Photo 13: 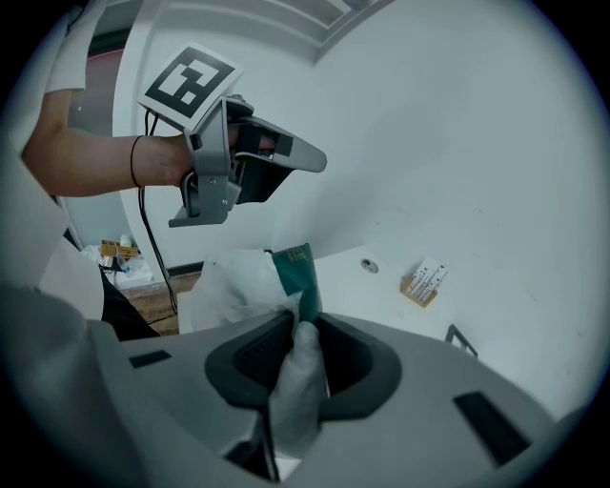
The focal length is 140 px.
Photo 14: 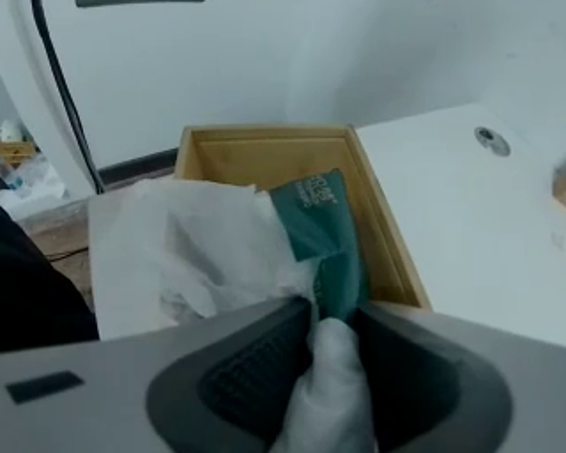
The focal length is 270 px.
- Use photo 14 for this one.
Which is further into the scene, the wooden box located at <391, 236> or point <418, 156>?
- Point <418, 156>
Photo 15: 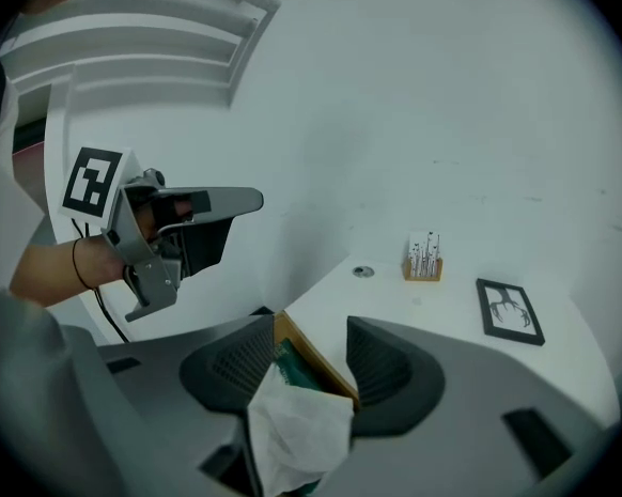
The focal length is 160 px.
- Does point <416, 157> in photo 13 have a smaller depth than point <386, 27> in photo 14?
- Yes
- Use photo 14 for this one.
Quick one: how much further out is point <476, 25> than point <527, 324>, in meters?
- ~0.108 meters
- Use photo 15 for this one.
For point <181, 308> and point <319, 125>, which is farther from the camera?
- Point <181, 308>
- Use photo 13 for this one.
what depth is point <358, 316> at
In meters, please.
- ~0.295 meters
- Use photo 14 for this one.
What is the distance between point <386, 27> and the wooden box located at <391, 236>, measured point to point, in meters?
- ~0.617 meters
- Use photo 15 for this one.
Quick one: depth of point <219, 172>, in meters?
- ~0.823 meters
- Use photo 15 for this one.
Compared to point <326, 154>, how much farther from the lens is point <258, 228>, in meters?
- ~0.411 meters
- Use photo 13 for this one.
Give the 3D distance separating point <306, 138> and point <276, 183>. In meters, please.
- ~0.747 meters
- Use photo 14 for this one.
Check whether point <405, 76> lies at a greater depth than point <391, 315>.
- Yes
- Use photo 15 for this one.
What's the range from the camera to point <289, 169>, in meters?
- ~0.624 meters
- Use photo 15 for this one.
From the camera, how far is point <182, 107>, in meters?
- ~0.558 meters
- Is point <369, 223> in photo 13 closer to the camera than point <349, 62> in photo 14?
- Yes
